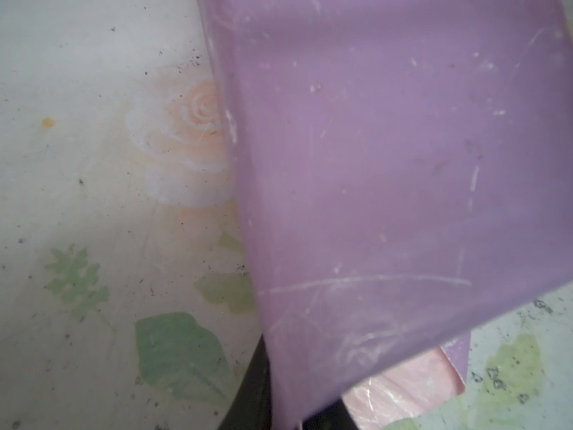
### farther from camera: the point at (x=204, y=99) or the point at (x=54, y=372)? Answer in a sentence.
Between the point at (x=204, y=99) and the point at (x=54, y=372), the more distant from the lens is the point at (x=204, y=99).

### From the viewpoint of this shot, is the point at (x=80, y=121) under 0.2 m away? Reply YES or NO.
YES.

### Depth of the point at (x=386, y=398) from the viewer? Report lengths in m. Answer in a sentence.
The point at (x=386, y=398) appears at a camera distance of 0.124 m.

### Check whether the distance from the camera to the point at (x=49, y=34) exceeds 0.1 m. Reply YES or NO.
YES.

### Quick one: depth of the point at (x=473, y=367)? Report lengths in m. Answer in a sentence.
The estimated depth of the point at (x=473, y=367) from the camera is 0.134 m.

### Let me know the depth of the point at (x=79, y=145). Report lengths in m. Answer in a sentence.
From the look of it, the point at (x=79, y=145) is 0.132 m from the camera.

